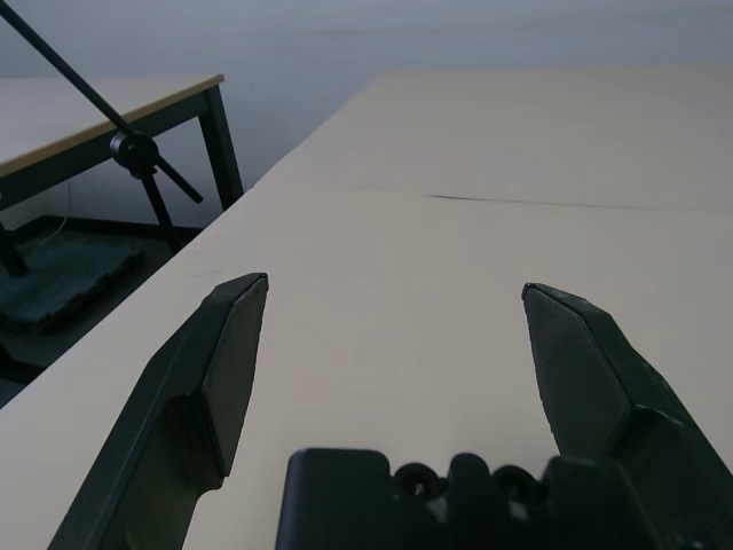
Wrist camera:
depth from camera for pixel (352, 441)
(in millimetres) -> 202
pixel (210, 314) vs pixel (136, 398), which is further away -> pixel (210, 314)
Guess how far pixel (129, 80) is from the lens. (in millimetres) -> 1116
